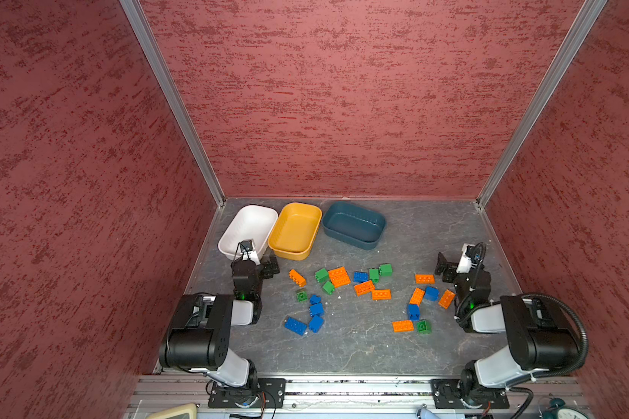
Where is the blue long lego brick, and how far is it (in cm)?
(293, 324), 86.8 cm
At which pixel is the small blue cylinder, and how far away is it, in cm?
(427, 416), 69.6 cm
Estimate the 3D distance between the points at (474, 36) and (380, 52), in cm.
26.1
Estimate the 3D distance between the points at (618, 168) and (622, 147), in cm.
4.9
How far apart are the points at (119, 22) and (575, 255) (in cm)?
138.7
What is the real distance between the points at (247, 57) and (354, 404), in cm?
104.0
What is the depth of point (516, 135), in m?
0.994
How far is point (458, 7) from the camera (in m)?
0.715
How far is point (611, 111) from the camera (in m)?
0.681
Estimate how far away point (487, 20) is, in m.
0.741
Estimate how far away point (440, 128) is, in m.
0.992
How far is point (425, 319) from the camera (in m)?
0.895
